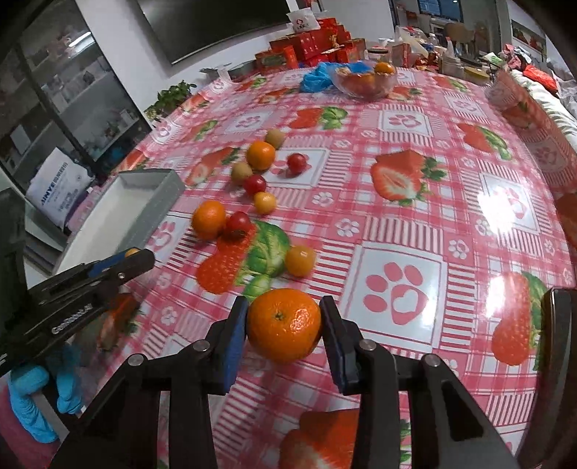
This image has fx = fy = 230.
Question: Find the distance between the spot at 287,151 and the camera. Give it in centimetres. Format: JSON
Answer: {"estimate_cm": 27.1}

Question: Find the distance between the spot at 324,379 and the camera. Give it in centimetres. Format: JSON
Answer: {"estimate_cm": 12.0}

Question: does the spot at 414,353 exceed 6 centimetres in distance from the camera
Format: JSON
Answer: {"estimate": true}

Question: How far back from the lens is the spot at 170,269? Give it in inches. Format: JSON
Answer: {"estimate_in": 8.2}

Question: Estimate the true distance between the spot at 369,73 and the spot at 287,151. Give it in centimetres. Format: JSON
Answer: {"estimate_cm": 21.1}

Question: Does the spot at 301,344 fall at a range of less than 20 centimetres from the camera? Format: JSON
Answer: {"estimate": true}

